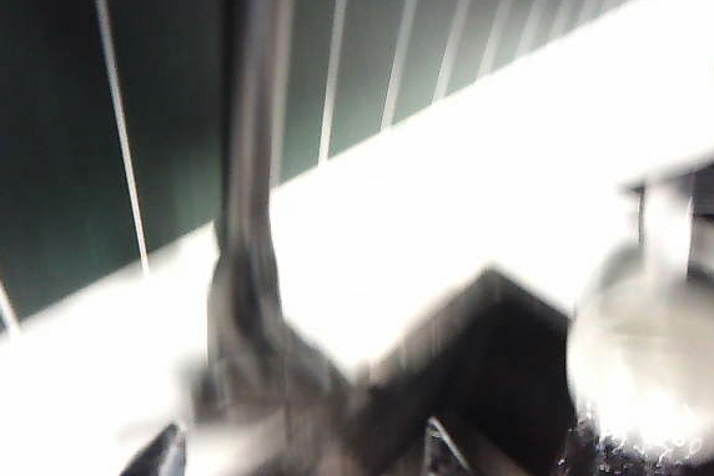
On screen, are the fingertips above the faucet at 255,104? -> No.
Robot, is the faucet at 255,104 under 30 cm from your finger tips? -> Yes.
